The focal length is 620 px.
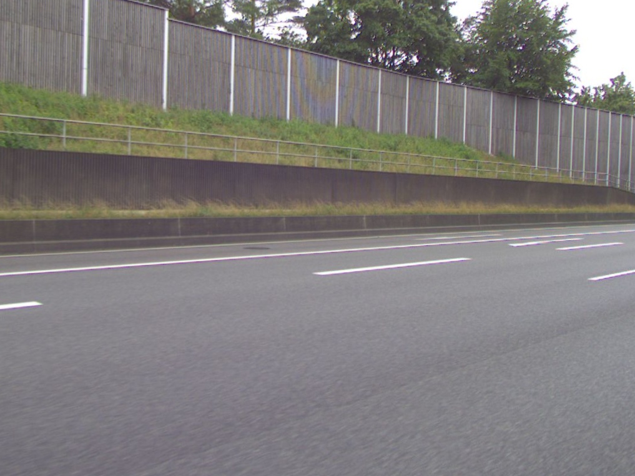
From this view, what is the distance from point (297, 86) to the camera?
110 feet

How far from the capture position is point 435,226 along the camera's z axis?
31476 mm

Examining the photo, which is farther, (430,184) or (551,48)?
(551,48)

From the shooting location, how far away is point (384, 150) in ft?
102

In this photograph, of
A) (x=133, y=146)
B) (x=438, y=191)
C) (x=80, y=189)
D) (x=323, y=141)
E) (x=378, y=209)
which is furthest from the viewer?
(x=438, y=191)

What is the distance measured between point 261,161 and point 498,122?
89.1ft

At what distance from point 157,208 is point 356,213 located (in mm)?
9863

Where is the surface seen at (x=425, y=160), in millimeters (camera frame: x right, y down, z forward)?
(6112, -4373, 36734)

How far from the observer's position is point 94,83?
24626mm

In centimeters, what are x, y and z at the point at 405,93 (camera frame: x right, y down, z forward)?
(557, -907, 4082)

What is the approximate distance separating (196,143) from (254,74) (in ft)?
26.5

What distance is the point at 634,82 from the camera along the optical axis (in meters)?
78.0

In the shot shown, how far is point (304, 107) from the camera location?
1339 inches

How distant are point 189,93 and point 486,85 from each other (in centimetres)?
2603

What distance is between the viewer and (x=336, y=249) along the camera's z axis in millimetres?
19036

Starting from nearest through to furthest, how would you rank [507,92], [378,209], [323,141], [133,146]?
[133,146]
[378,209]
[323,141]
[507,92]

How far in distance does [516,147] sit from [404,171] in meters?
20.5

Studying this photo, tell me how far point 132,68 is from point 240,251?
12317 millimetres

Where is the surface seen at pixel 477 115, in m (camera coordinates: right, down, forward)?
(11.41, -8.59, 46.43)

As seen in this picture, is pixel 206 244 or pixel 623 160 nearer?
pixel 206 244

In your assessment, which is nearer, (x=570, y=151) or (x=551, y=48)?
(x=551, y=48)

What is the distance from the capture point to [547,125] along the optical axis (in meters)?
51.3

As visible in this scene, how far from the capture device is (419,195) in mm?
32758
